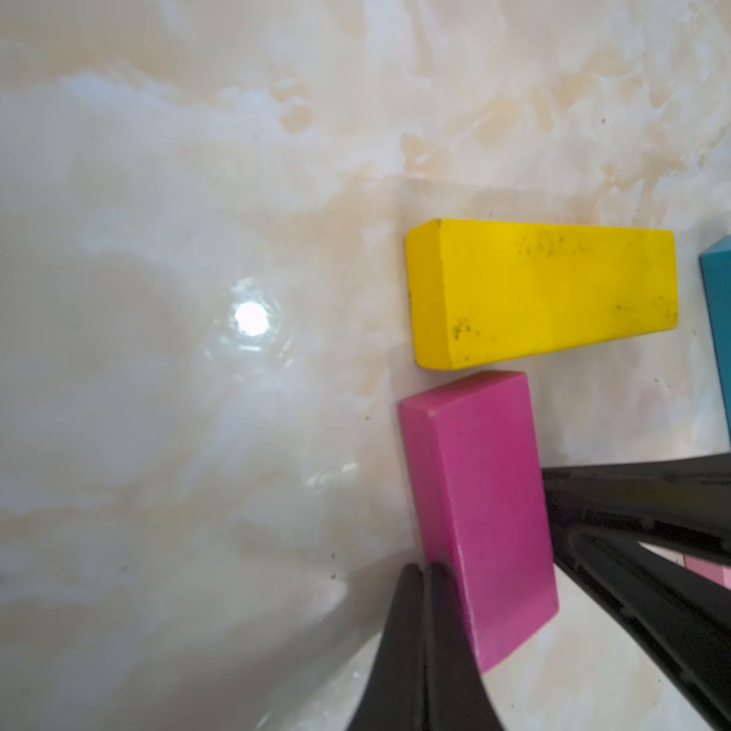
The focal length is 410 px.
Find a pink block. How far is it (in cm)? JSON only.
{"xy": [469, 430], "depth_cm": 8.6}
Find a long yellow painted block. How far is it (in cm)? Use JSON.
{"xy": [518, 290], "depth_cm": 9.3}
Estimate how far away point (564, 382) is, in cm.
12.5
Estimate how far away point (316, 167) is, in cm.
8.4
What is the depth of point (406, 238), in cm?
9.3
